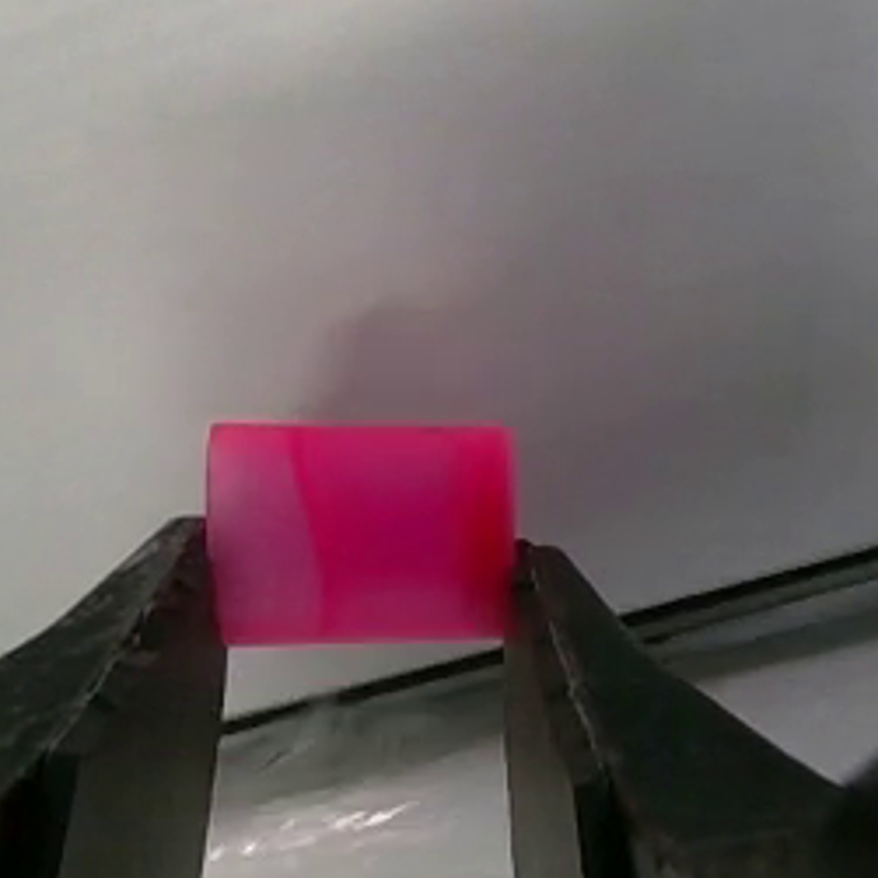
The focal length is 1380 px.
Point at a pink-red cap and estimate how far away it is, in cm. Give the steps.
Location: (355, 536)
Edges: (208, 535), (512, 535)
Span in pixels = 512 - 208 = 304 px
True span: about 3.1 cm
Distance = focal length * true span / span in pixels = 1380 * 3.1 / 304 = 14.1 cm
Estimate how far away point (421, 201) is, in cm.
15.8
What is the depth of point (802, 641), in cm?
18.2
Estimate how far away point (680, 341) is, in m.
0.166
